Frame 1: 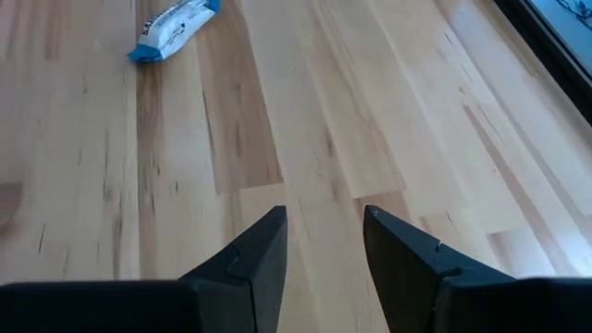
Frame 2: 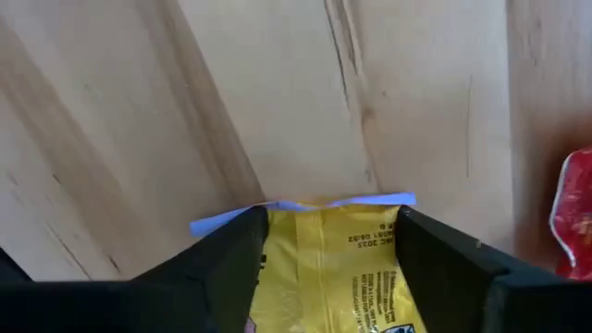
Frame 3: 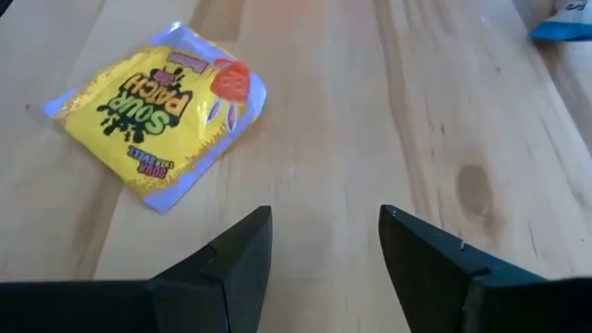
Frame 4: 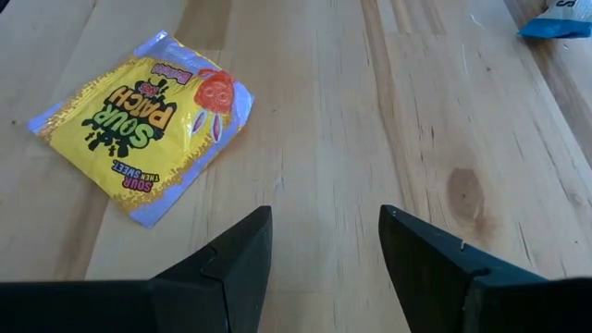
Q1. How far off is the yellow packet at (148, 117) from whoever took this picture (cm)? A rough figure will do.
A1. 13

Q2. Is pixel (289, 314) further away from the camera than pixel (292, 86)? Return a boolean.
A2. False

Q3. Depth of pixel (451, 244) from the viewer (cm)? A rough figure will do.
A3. 7

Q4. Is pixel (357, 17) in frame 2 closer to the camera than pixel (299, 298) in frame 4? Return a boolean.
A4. True

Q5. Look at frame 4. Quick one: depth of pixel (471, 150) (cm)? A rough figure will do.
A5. 14

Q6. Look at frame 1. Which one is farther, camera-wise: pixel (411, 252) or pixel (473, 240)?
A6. pixel (473, 240)

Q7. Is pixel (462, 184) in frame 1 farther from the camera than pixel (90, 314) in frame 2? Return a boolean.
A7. True

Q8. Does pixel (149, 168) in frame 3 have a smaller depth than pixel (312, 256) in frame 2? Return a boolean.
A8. False

